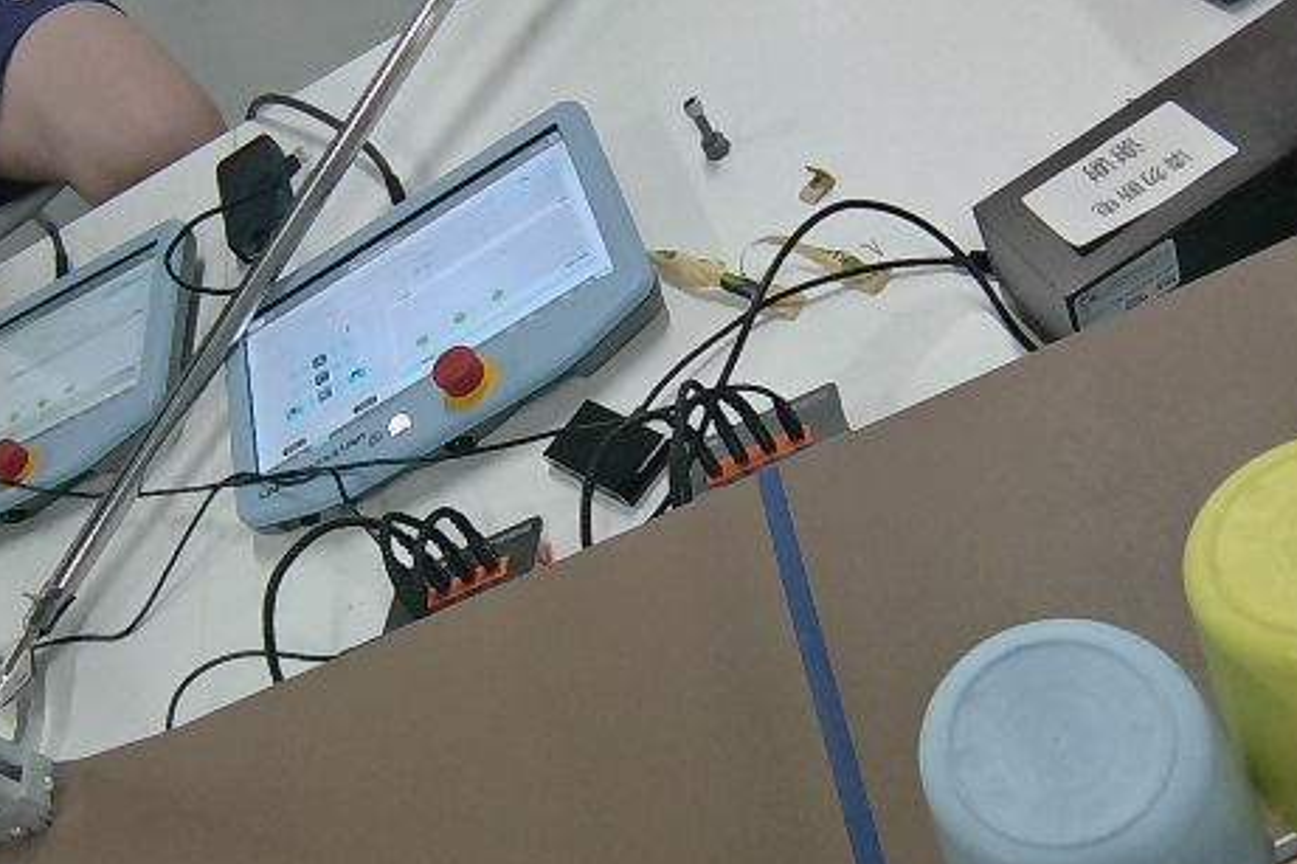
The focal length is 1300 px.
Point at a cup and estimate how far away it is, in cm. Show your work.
Pixel: (1078, 769)
Edges: (939, 844), (1212, 716)
Size in pixels = sqrt((1212 - 939)**2 + (844 - 716)**2) = 302 px
Real size ~ 5.9 cm
Depth = focal length * real size / size in pixels = 1300 * 5.9 / 302 = 25.4 cm
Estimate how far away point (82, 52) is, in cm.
122.6
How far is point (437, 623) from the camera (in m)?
0.57
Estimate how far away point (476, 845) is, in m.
0.51
